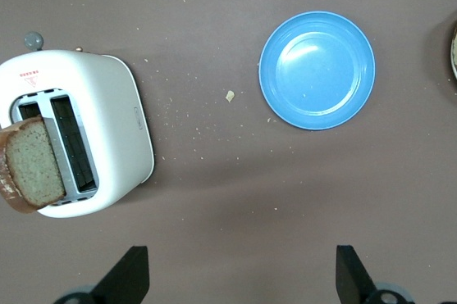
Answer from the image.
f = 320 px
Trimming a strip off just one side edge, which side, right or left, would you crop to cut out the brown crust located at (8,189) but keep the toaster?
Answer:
left
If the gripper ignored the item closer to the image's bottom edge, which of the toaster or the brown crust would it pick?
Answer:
the toaster
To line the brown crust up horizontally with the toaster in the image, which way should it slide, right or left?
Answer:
right
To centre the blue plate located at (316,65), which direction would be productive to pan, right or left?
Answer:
right
